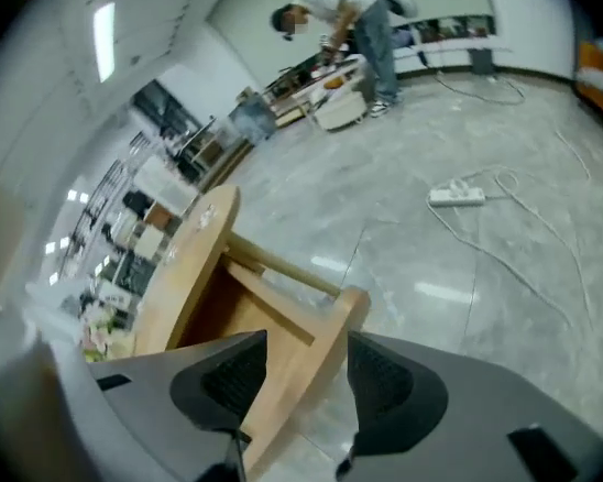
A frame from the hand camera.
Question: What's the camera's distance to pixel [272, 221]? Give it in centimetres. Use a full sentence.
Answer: The distance from the camera to pixel [272, 221] is 105.1 cm.

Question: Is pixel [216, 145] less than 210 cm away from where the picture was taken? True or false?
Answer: false

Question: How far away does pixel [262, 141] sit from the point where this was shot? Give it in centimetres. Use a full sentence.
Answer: The distance between the lens and pixel [262, 141] is 288.6 cm.

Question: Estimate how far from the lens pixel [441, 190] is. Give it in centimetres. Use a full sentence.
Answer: Pixel [441, 190] has a depth from the camera of 48.5 cm.

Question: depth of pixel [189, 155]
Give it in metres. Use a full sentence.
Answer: In camera coordinates, pixel [189, 155] has a depth of 3.116 m.

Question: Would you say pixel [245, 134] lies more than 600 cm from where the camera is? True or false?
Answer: false

